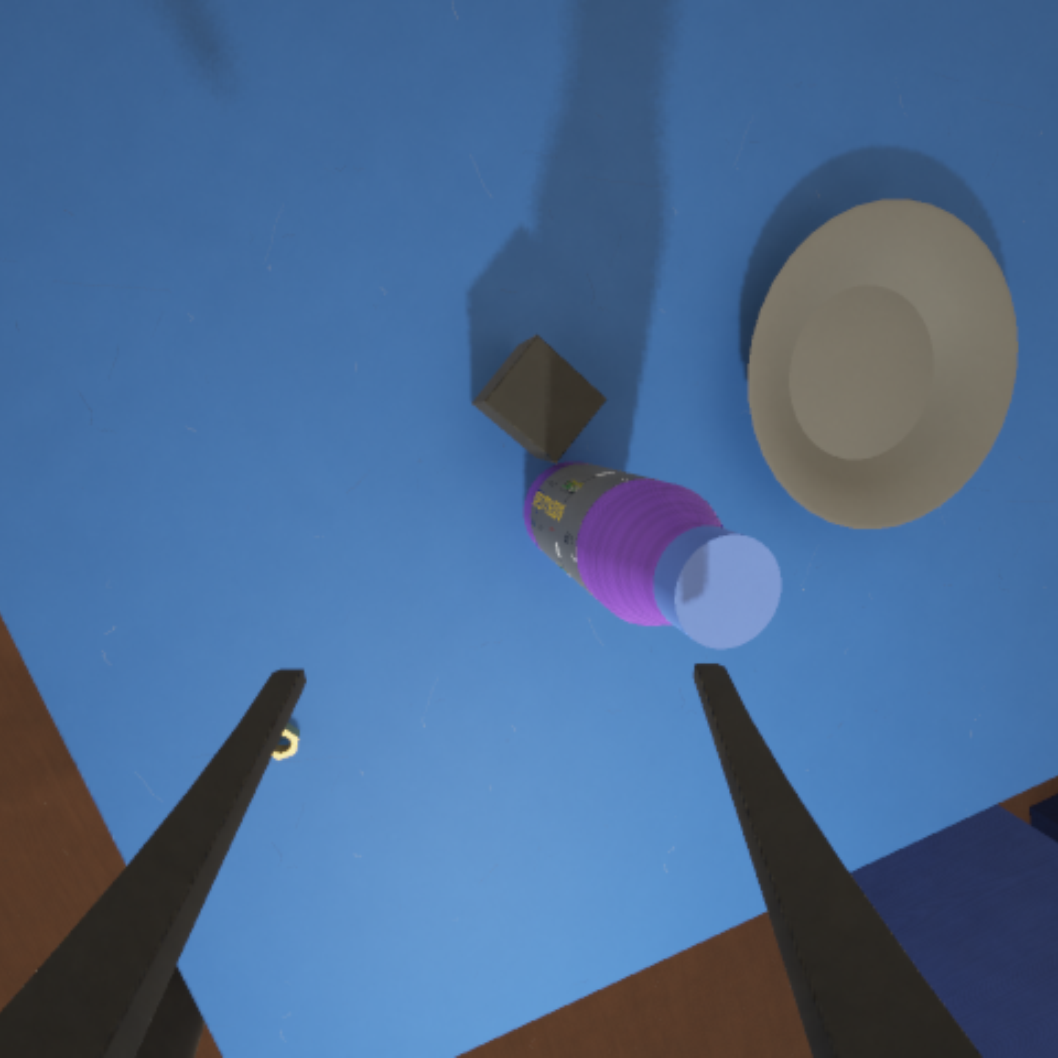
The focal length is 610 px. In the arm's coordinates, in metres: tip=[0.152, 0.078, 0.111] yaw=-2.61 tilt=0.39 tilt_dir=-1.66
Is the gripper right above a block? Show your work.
Block: at (538, 400)
Where the gripper would land: (447, 549)
Error right in the image ≈ 0.035 m
Error up in the image ≈ 0.065 m
Image right, in the arm's axes = (cos(yaw), sin(yaw)) = (cos(-2.61), sin(-2.61)) = (-0.862, -0.507)
Image up, in the arm's axes = (-sin(yaw), cos(yaw)) = (0.507, -0.862)
Move = error right * image right + error up * image up = 0.035 * (-0.862, -0.507) + 0.065 * (0.507, -0.862) = (0.003, -0.074) m
New position = tip + move = (0.152, 0.078) + (0.003, -0.074) = (0.155, 0.004) m
Distance to move = sqrt(0.003^2 + (-0.074)^2) = 0.074 m
Lined up (within 0.02 m)? 0.074 >= 0.02, so no
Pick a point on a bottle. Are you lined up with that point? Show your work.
Bottle: at (653, 552)
Where the gripper would land: (447, 549)
Error right in the image ≈ 0.047 m
Error up in the image ≈ 0.022 m
Image right, in the arm's axes = (cos(yaw), sin(yaw)) = (cos(-2.61), sin(-2.61)) = (-0.862, -0.507)
Image up, in the arm's axes = (-sin(yaw), cos(yaw)) = (0.507, -0.862)
Move = error right * image right + error up * image up = 0.047 * (-0.862, -0.507) + 0.022 * (0.507, -0.862) = (-0.029, -0.043) m
New position = tip + move = (0.152, 0.078) + (-0.029, -0.043) = (0.123, 0.035) m
Distance to move = sqrt((-0.029)^2 + (-0.043)^2) = 0.052 m
Lined up (within 0.02 m)? 0.052 >= 0.02, so no
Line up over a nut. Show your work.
Nut: at (292, 746)
Where the gripper would land: (447, 549)
Error right in the image ≈ -0.071 m
Error up in the image ≈ -0.083 m
Image right, in the arm's axes = (cos(yaw), sin(yaw)) = (cos(-2.61), sin(-2.61)) = (-0.862, -0.507)
Image up, in the arm's axes = (-sin(yaw), cos(yaw)) = (0.507, -0.862)
Move = error right * image right + error up * image up = -0.071 * (-0.862, -0.507) + (-0.083) * (0.507, -0.862) = (0.019, 0.108) m
New position = tip + move = (0.152, 0.078) + (0.019, 0.108) = (0.171, 0.186) m
Distance to move = sqrt(0.019^2 + 0.108^2) = 0.110 m
Lined up already (within 0.02 m)? 0.110 >= 0.02, so no
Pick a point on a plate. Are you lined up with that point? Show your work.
Plate: at (882, 364)
Where the gripper would land: (447, 549)
Error right in the image ≈ 0.223 m
Error up in the image ≈ 0.083 m
Image right, in the arm's axes = (cos(yaw), sin(yaw)) = (cos(-2.61), sin(-2.61)) = (-0.862, -0.507)
Image up, in the arm's axes = (-sin(yaw), cos(yaw)) = (0.507, -0.862)
Move = error right * image right + error up * image up = 0.223 * (-0.862, -0.507) + 0.083 * (0.507, -0.862) = (-0.150, -0.185) m
New position = tip + move = (0.152, 0.078) + (-0.150, -0.185) = (0.002, -0.107) m
Distance to move = sqrt((-0.150)^2 + (-0.185)^2) = 0.238 m
Lined up (within 0.02 m)? 0.238 >= 0.02, so no
